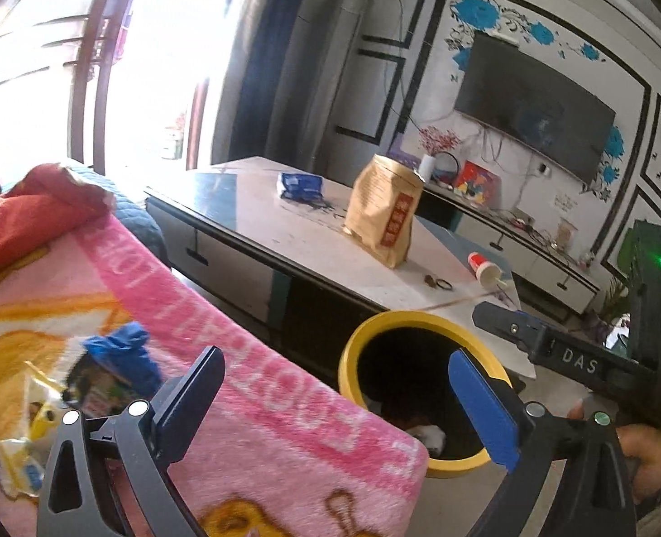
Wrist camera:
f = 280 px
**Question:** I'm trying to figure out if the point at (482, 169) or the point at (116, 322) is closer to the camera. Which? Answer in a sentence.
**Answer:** The point at (116, 322) is nearer.

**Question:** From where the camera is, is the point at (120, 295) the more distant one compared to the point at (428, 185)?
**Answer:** no

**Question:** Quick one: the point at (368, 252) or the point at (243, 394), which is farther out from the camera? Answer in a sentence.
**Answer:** I'd go with the point at (368, 252).

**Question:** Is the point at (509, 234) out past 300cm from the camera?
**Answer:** no

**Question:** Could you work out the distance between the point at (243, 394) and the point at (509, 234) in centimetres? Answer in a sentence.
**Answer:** My estimate is 189.5cm.

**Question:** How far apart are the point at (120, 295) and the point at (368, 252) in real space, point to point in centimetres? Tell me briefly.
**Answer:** About 61.7cm.

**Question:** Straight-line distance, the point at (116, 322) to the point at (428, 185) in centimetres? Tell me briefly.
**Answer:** 191.3cm

